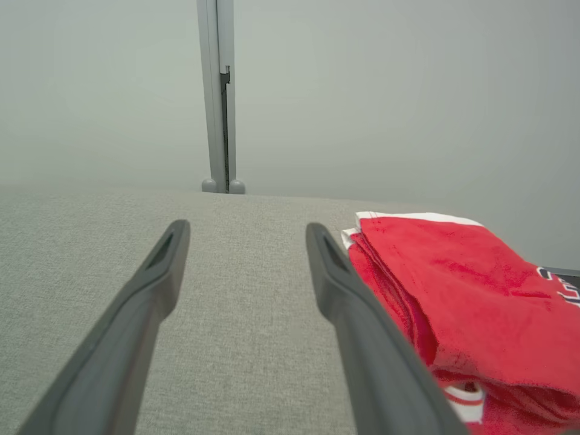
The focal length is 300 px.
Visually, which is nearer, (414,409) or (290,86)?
(414,409)

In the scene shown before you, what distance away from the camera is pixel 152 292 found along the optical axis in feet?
0.240

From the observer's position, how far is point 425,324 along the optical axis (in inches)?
7.41

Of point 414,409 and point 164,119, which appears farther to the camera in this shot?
point 164,119

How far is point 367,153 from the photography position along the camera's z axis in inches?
26.65

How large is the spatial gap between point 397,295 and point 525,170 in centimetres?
66.2

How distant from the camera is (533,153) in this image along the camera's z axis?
66.5 cm

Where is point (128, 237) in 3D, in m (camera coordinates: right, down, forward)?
(-0.182, 0.023, 0.315)

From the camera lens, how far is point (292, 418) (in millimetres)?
190

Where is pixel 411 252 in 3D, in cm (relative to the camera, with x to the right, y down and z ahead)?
(9.3, 2.7, 24.3)

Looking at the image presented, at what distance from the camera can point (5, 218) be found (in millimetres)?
331

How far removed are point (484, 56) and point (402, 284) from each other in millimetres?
569

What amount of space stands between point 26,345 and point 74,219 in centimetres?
18.2

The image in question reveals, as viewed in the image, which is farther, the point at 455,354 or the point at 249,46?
the point at 249,46

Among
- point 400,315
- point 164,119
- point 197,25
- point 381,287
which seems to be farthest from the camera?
point 164,119

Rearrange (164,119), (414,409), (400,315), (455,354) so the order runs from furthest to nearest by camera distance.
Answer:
(164,119)
(400,315)
(455,354)
(414,409)

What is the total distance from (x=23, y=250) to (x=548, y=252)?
105.5 centimetres

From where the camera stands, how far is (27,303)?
0.228 meters

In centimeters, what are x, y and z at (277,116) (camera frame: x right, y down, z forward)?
(-2.8, -21.7, 63.6)

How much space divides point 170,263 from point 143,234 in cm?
27.6

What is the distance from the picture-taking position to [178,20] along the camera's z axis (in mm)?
535

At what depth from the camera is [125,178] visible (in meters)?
0.715

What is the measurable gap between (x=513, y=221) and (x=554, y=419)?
0.679 m
